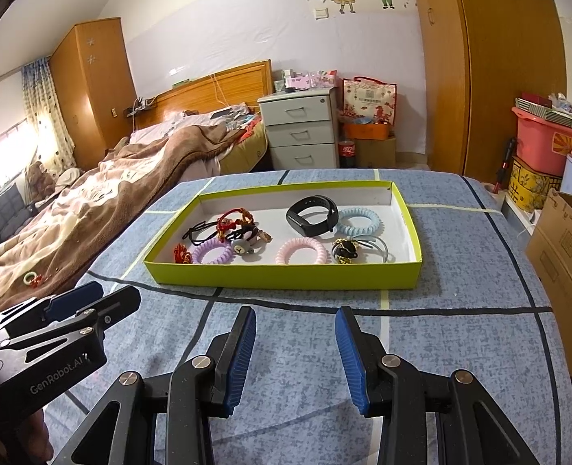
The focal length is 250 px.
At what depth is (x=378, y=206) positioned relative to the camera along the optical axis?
308 mm

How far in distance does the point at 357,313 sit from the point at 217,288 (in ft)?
0.455

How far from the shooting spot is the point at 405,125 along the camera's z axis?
1.514 meters

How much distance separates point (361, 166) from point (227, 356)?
1668 mm

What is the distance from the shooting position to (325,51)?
54.05 inches

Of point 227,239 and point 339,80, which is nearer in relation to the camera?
point 227,239

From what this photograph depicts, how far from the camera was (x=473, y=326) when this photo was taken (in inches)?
5.85

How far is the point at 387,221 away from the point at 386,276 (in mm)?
107

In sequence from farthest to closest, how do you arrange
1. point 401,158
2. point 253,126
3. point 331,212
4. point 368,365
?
point 401,158 → point 253,126 → point 331,212 → point 368,365

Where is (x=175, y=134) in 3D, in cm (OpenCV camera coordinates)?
(-51.1, -46.1, 102.6)

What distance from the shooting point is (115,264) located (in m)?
0.309

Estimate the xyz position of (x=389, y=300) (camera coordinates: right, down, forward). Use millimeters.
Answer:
(87, 56, 193)

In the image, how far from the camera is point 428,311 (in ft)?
0.571

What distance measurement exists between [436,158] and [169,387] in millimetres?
1589

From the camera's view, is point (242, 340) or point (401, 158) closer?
point (242, 340)

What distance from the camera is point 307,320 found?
0.628 feet

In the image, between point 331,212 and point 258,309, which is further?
point 331,212

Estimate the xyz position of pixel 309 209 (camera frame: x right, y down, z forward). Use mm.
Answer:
(30, -30, 327)

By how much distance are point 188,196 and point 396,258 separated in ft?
1.244

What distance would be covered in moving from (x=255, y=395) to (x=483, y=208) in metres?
0.354

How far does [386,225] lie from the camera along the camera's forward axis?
0.273m

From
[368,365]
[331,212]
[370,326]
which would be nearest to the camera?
[368,365]

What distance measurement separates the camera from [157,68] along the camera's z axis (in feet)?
5.659
